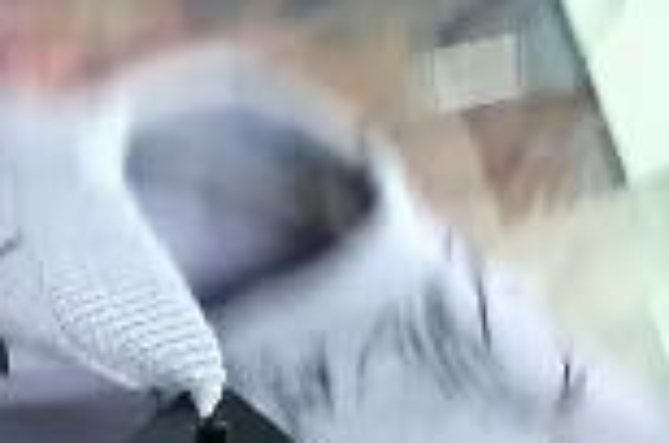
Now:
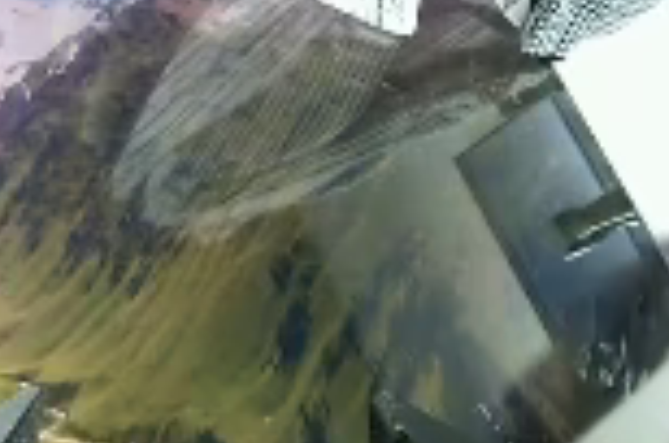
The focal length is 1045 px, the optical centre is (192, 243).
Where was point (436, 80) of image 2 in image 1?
out of view
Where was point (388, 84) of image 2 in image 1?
out of view
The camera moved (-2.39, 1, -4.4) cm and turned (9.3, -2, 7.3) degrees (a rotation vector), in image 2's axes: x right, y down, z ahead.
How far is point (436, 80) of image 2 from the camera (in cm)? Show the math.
Same point in image 1: out of view, so can't triangulate
Depth ~ 96.2 cm
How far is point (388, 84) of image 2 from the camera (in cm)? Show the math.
Same point in image 1: out of view, so can't triangulate
Depth ~ 90.9 cm
